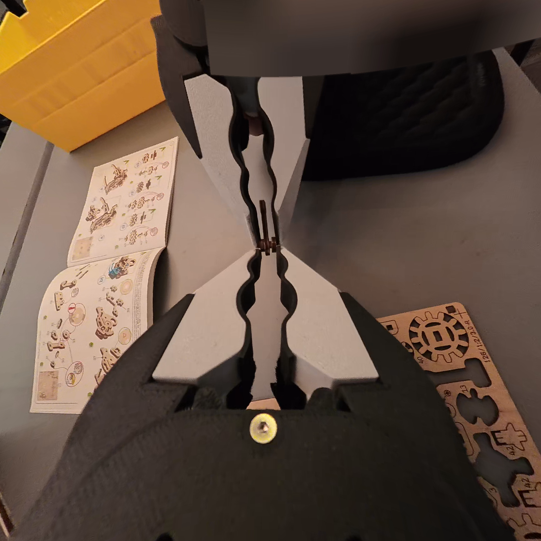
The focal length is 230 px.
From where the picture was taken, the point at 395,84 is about 187mm away.
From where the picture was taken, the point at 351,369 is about 66mm away.
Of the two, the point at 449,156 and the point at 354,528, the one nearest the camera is the point at 354,528.
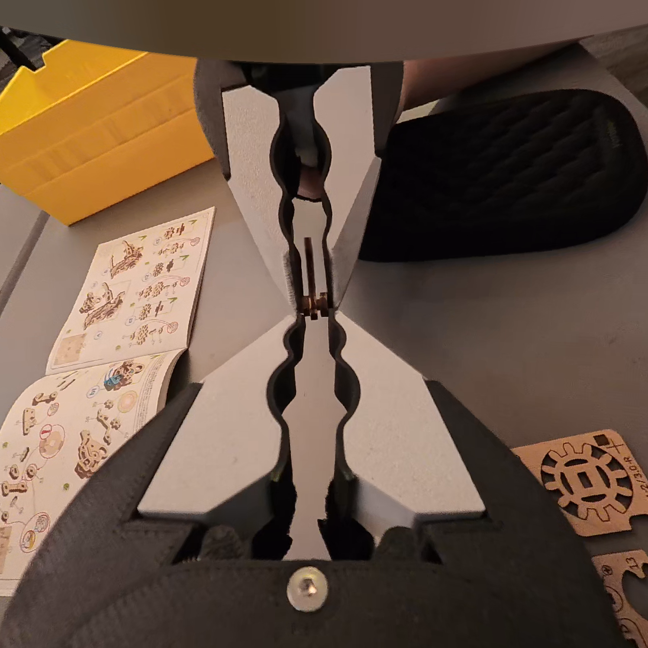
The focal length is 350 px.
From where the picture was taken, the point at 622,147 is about 201mm away.
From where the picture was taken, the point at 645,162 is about 197mm away.
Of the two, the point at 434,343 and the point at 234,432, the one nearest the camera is the point at 234,432.
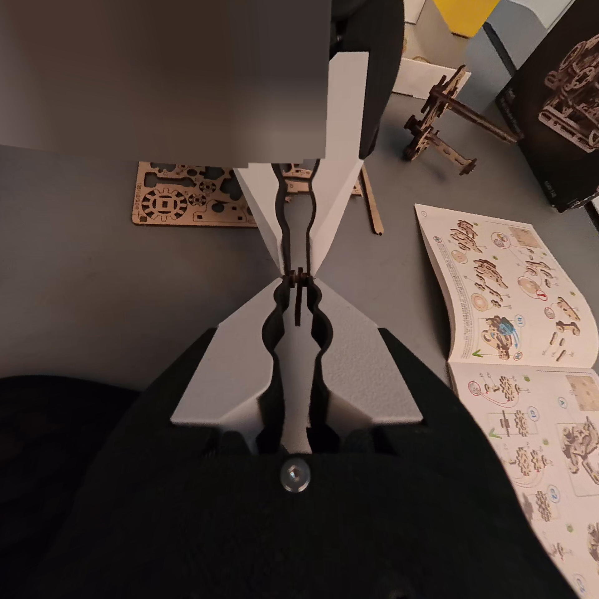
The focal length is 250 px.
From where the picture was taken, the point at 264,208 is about 130mm away.
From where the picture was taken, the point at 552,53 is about 286mm away.
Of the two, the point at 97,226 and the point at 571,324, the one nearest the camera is the point at 97,226.
